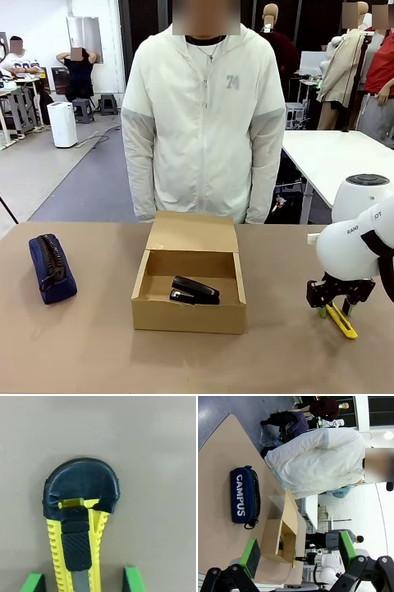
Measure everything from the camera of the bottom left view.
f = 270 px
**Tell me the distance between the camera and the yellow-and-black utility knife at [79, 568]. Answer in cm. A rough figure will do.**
About 14 centimeters

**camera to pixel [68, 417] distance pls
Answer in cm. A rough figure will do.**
About 13 centimeters

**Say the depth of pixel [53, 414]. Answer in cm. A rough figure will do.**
About 12 centimeters

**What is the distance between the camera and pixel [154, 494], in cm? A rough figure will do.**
About 14 centimeters

